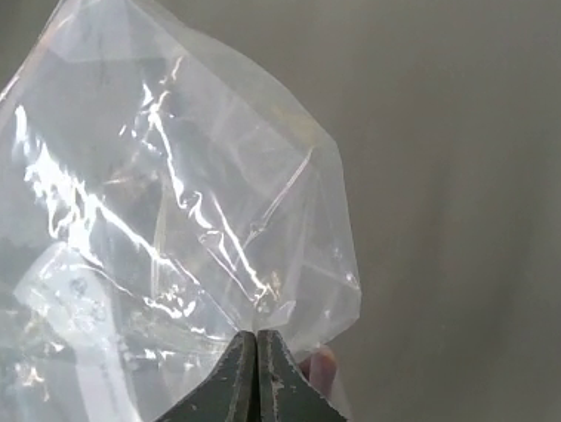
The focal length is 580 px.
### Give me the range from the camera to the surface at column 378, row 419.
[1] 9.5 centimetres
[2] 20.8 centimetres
[2] 20.8 centimetres

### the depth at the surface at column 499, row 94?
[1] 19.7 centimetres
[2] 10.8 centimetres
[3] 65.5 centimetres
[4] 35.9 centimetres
[1] 19.7 centimetres

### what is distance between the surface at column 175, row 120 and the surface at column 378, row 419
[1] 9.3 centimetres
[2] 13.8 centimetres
[2] 13.8 centimetres

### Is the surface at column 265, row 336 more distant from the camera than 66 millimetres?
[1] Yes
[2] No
[1] Yes

